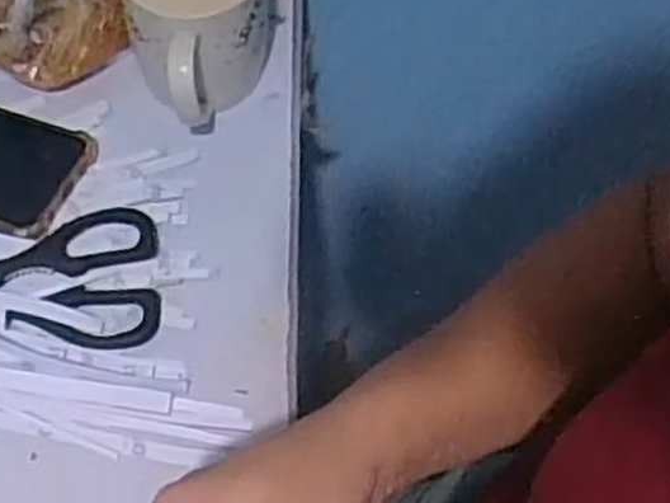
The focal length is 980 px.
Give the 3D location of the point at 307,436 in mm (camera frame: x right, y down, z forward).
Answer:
(-10, 69, 360)

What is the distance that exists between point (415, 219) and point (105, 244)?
50.6cm

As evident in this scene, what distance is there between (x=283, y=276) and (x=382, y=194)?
0.429 m

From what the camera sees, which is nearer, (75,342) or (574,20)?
(75,342)

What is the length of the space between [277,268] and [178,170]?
0.088m

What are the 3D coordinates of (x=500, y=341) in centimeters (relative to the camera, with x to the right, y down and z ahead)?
(6.8, 3.7, 41.1)

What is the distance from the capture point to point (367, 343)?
1156 millimetres

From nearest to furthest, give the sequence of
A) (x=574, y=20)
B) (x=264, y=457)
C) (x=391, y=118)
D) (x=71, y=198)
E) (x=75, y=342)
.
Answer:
(x=264, y=457) < (x=75, y=342) < (x=71, y=198) < (x=574, y=20) < (x=391, y=118)

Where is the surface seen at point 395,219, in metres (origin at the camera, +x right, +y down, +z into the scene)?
(0.059, -0.032, 0.996)

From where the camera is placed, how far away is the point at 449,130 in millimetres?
880

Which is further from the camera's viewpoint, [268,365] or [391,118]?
[391,118]

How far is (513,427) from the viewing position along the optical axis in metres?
0.416

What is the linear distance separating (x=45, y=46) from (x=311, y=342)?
2.043ft

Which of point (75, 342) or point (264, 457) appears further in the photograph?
point (75, 342)

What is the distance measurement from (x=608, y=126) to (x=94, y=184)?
501 mm

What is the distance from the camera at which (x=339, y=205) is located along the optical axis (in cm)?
96.9

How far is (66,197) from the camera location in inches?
21.94

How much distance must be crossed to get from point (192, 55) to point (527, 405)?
0.257 meters

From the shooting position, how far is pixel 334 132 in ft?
2.860

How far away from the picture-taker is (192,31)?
0.534 m

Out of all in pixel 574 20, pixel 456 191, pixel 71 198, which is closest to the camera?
pixel 71 198

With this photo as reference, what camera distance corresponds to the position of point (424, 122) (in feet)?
2.847

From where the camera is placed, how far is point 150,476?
47.7cm
